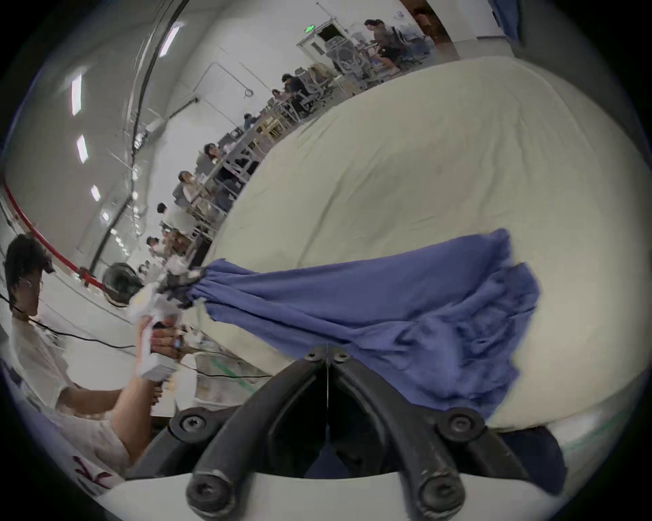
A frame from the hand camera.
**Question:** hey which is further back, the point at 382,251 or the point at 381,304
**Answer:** point at 382,251

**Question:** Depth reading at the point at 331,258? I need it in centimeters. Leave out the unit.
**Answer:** 37.8

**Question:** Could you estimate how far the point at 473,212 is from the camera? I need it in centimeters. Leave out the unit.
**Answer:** 23.9

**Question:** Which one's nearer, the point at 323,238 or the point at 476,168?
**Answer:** point at 476,168

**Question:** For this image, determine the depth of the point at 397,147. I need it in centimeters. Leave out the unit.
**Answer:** 42.1

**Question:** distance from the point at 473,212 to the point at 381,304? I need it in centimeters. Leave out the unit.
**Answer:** 20.6

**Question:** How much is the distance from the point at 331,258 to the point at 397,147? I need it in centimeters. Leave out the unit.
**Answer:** 34.0

